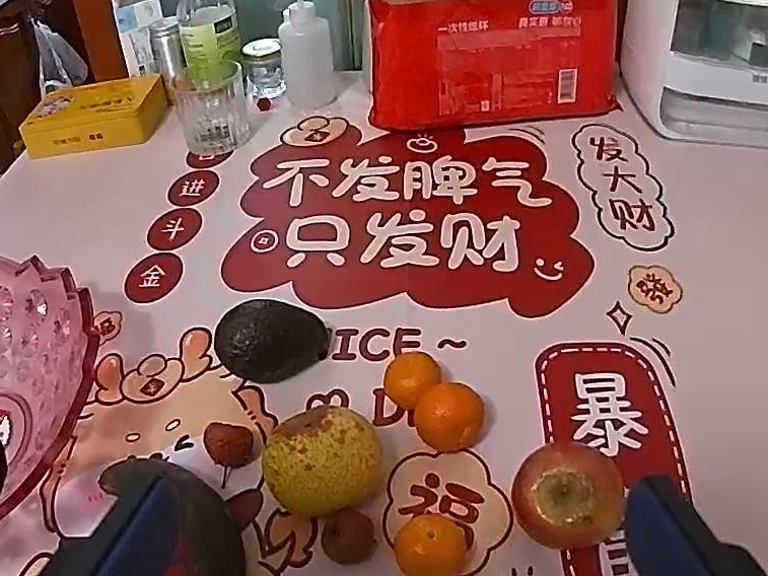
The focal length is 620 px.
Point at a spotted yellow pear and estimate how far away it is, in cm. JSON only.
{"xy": [320, 459], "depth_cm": 33.6}
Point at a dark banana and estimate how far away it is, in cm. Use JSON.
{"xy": [207, 542], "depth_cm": 32.9}
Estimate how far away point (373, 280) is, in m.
0.511
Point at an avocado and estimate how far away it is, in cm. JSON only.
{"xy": [270, 341], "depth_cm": 41.6}
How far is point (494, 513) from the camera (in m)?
0.367
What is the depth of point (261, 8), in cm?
74.2
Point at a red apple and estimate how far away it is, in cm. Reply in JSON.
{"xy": [567, 495], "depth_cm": 32.1}
